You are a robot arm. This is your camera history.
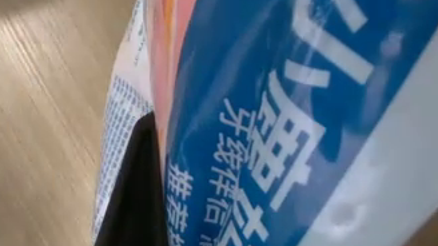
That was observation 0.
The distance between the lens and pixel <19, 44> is 31 cm.
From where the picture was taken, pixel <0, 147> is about 28 cm away.
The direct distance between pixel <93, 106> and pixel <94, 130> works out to 2 cm.
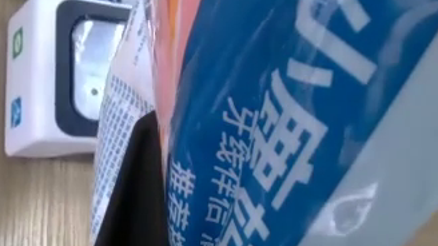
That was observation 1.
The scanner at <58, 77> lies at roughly 25 cm from the camera.
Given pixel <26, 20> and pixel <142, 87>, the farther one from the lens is pixel <26, 20>.
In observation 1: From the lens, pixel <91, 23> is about 27 cm away.
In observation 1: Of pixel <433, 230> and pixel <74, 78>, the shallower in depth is pixel <74, 78>.
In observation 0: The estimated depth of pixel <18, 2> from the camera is 32 cm.
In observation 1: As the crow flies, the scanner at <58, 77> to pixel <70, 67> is 1 cm.
